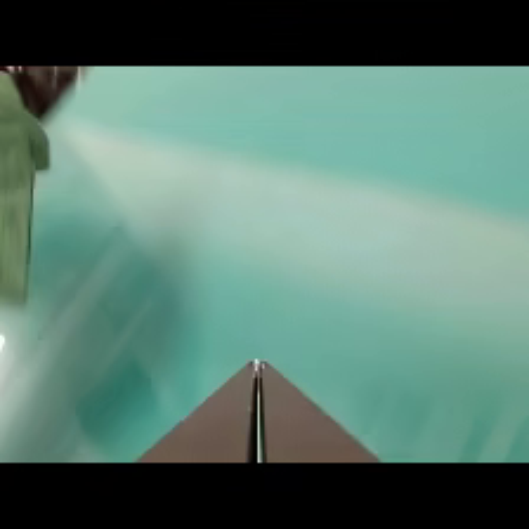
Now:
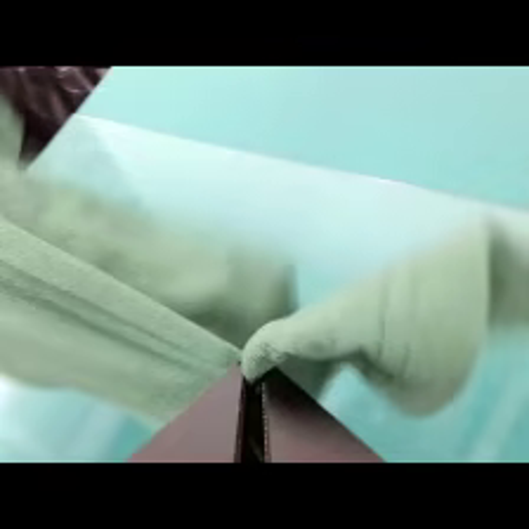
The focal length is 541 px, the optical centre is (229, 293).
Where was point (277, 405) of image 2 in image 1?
on the gripper
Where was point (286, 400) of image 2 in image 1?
on the gripper
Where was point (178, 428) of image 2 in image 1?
on the gripper
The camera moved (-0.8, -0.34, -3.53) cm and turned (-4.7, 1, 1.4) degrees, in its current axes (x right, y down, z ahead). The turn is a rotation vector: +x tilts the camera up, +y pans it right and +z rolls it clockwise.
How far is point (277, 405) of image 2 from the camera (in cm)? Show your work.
Same point in image 1: it moves with the camera, so can't triangulate
Estimated depth ≈ 13.3 cm
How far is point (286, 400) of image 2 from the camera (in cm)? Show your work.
Same point in image 1: it moves with the camera, so can't triangulate
Estimated depth ≈ 13.5 cm
